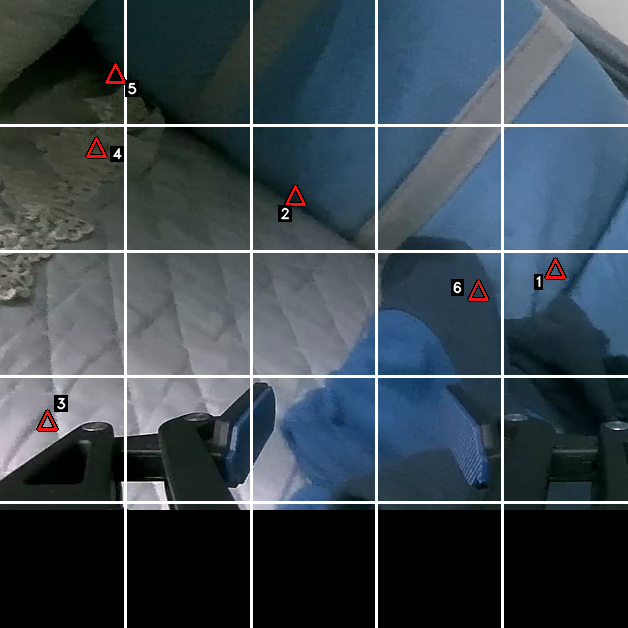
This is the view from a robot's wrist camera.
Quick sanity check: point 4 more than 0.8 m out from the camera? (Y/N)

N

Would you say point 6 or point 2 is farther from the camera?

point 2

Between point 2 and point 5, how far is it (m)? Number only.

0.229

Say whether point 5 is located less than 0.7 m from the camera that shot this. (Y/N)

Y

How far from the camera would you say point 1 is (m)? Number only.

0.419

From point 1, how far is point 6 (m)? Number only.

0.140

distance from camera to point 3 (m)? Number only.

0.194

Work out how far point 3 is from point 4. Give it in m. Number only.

0.240

